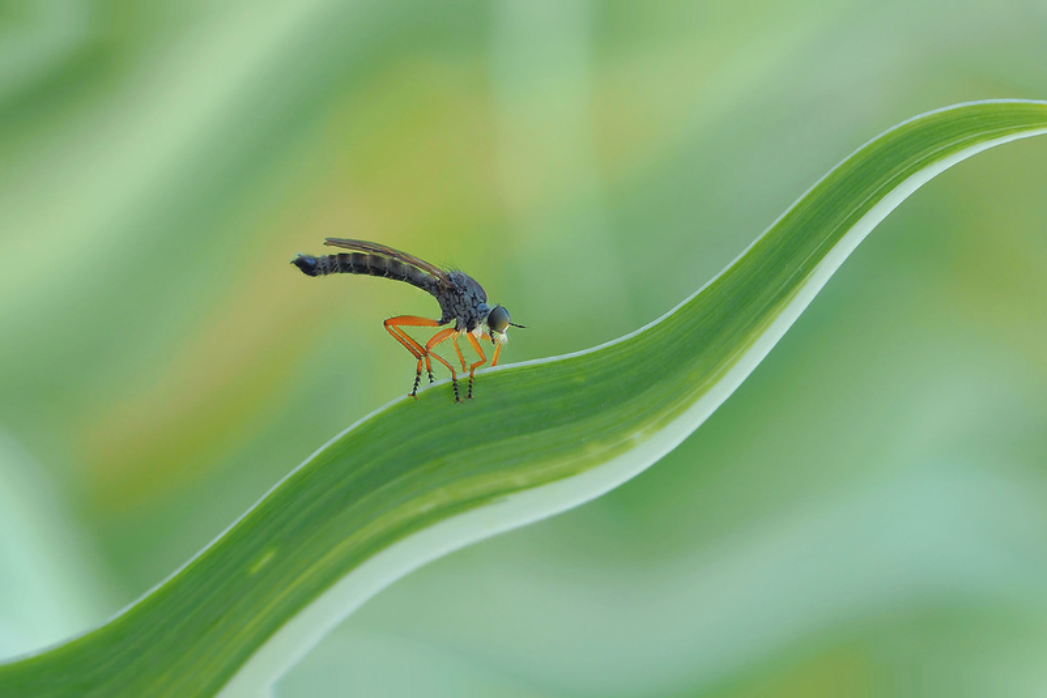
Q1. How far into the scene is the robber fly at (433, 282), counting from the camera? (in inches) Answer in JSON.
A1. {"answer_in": 2.1}

